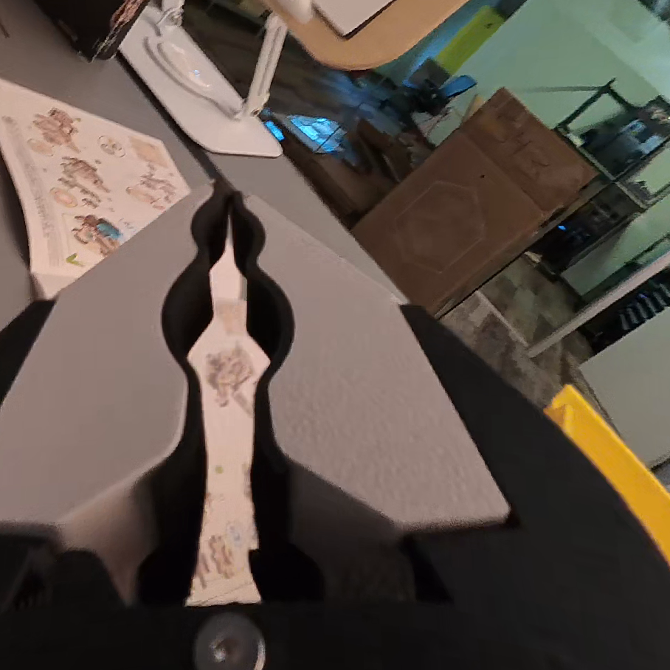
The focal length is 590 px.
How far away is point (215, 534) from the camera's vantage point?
24.7cm

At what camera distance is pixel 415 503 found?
2.85 inches

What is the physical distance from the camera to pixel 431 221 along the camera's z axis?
9.218 ft

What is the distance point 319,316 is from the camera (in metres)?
0.094

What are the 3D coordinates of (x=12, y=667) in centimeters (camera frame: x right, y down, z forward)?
(-2.7, 2.7, 5.1)

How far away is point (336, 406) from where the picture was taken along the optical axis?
8.1 cm

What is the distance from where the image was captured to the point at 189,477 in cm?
7.8

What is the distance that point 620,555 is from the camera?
2.80 inches

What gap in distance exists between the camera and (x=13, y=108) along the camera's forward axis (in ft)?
0.993

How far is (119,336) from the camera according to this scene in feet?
0.282
